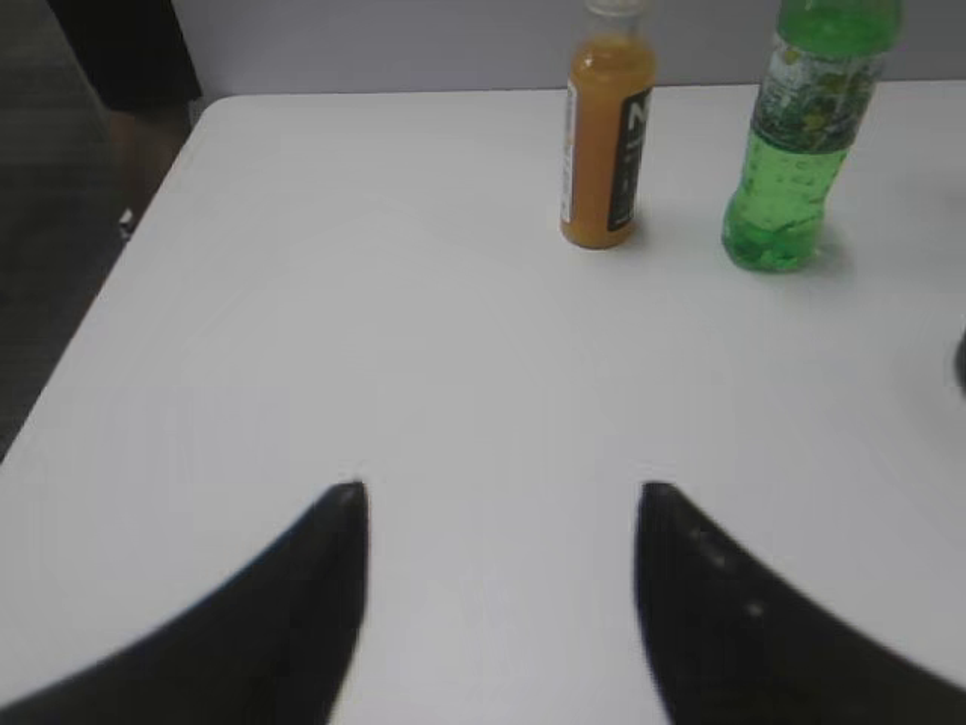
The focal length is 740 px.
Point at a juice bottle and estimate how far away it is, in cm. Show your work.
Pixel: (612, 68)
Edges: (566, 116), (645, 128)
Size in the image = √((645 - 566)² + (128 - 116)²) = 80 px
True size ≈ 4.8 cm
Depth = focal length × true size / size in the image = 740 × 4.8 / 80 = 44.4 cm
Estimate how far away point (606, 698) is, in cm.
31.2
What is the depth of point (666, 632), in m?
0.102
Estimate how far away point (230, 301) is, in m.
0.471
